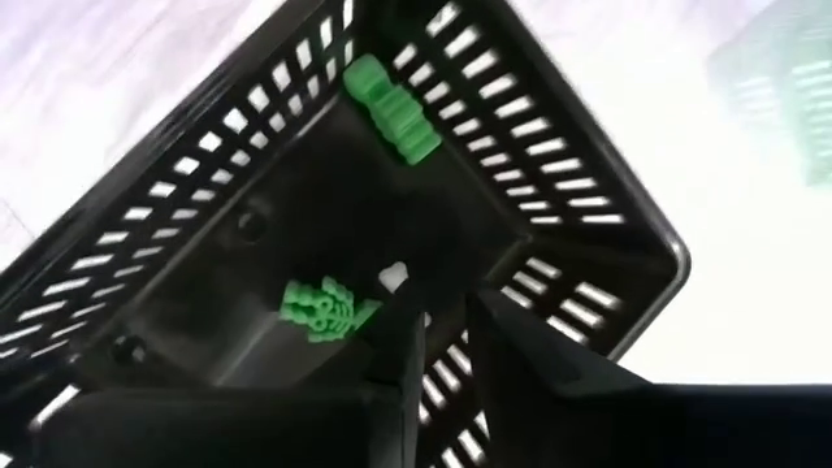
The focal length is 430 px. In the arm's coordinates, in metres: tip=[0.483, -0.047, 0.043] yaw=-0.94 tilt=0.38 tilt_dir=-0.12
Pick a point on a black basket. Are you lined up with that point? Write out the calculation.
Black basket: at (261, 195)
Going straight down, the gripper lands at: (416, 276)
Offset right in the picture: about -0.049 m
Offset up in the picture: about 0.027 m
Picture right, in the arm's axes = (cos(yaw), sin(yaw)) = (cos(-0.94), sin(-0.94)) = (0.590, -0.808)
Picture up, in the arm's axes = (-sin(yaw), cos(yaw)) = (0.808, 0.590)
Move = offset right * picture right + offset up * picture up = -0.049 * (0.590, -0.808) + 0.027 * (0.808, 0.590) = (-0.007, 0.056) m
Target = tip + move = (0.483, -0.047) + (-0.007, 0.056) = (0.476, 0.009) m
Distance to move = sqrt((-0.007)^2 + 0.056^2) = 0.056 m
Lined up (within 0.02 m)? 0.056 >= 0.02, so no
